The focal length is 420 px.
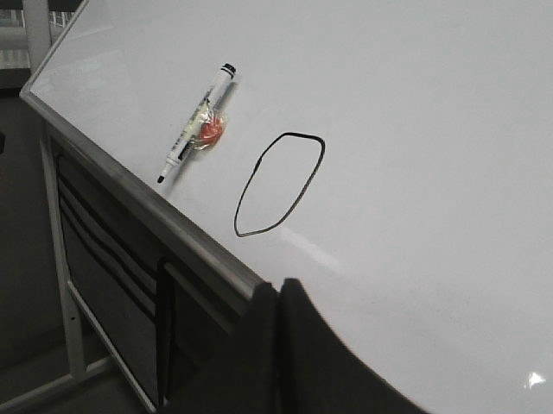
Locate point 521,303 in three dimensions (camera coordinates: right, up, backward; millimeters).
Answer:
(134, -58, -236)

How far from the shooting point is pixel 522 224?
0.25 m

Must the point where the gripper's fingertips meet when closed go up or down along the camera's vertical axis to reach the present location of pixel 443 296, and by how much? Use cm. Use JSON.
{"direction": "down", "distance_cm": 2.8}

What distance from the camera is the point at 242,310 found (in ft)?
1.14

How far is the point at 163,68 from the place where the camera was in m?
0.53

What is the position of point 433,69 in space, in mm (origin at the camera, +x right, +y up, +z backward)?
(116, 98, -323)

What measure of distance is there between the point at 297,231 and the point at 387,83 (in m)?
0.14

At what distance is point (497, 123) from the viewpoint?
0.28m

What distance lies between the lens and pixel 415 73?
330 mm

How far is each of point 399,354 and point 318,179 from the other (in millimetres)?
143

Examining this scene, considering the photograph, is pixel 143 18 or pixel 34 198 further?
pixel 34 198

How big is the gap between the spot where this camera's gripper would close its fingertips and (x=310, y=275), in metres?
0.20

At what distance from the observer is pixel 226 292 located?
0.36 meters

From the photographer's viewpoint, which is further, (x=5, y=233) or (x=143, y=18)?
(x=5, y=233)

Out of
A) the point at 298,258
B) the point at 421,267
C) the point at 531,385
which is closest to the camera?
the point at 531,385

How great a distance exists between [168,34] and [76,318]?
2.601 ft

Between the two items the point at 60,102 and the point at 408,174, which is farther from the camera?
the point at 60,102

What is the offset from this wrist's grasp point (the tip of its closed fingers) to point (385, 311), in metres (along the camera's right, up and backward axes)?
(0.068, -0.042, -0.157)

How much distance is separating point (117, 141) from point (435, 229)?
39.9 cm

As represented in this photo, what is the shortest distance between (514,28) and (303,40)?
183 millimetres

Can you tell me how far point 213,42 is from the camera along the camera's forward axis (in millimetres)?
488

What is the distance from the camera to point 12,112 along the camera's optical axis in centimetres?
91.6

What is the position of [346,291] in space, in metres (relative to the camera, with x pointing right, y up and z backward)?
(0.046, -0.065, -0.293)

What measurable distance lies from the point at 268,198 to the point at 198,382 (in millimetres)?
293

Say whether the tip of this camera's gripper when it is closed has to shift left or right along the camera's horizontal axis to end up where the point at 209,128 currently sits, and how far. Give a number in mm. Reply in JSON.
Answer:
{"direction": "left", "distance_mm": 70}

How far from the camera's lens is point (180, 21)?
54.5 cm

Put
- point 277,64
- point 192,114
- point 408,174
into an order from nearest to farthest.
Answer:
point 408,174, point 277,64, point 192,114
